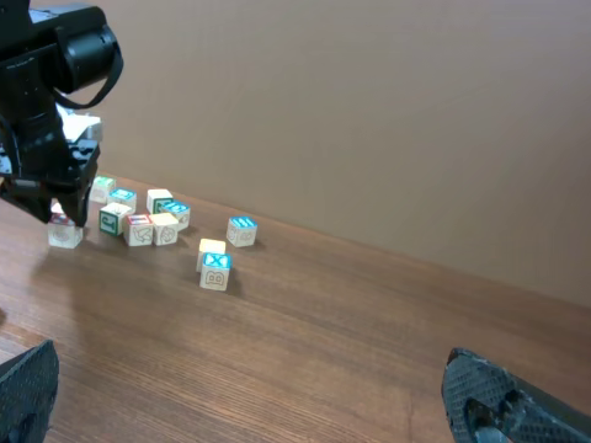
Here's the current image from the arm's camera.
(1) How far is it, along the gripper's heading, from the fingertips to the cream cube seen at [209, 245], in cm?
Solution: 35cm
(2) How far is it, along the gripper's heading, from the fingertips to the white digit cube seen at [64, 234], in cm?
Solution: 34cm
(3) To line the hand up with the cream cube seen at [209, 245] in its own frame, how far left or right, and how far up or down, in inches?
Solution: 2in to the left, 6in down
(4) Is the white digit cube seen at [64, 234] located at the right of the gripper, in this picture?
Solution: no
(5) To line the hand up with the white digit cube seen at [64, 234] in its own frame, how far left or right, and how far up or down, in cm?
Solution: 22cm to the left, 14cm down
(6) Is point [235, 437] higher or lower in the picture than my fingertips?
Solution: lower
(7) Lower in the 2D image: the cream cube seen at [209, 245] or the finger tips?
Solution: the finger tips
